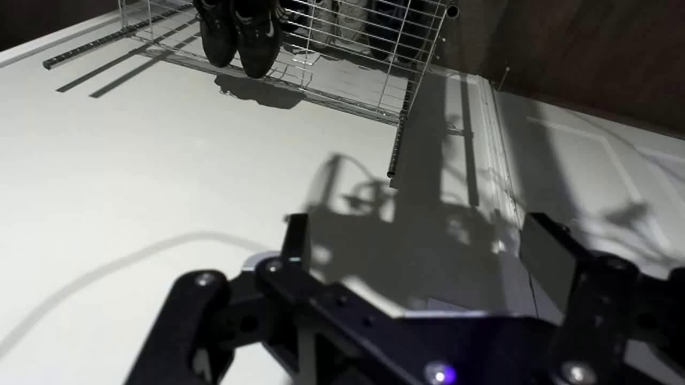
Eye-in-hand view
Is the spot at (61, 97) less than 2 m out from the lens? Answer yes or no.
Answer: Yes.
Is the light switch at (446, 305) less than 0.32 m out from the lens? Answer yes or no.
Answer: No.
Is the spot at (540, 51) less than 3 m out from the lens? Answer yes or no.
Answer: Yes.
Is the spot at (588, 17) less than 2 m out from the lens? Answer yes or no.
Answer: Yes.
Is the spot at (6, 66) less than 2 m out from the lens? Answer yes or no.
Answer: Yes.
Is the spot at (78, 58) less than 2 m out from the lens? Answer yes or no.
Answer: Yes.
